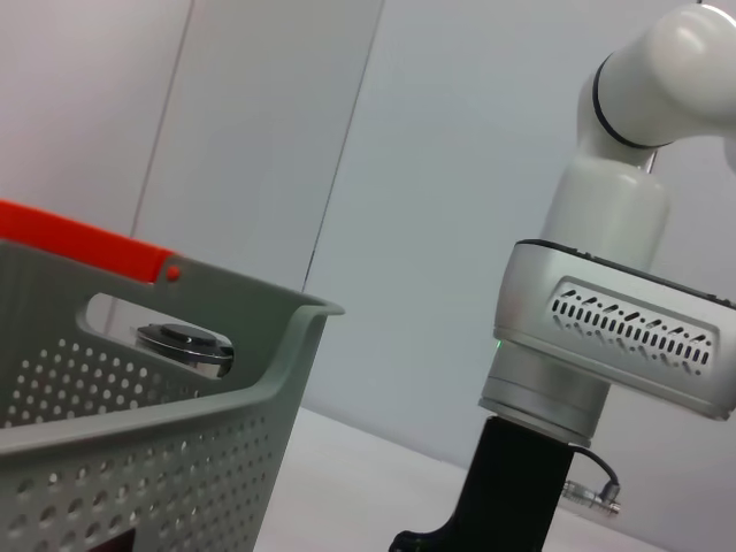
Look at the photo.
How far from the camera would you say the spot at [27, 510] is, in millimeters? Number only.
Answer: 186
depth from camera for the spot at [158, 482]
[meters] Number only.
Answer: 0.243
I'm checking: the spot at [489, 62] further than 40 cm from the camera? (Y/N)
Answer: Y
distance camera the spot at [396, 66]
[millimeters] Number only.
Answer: 929
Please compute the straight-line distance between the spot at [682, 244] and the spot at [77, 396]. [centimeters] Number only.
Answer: 63.9
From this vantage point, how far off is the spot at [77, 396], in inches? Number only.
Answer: 17.0
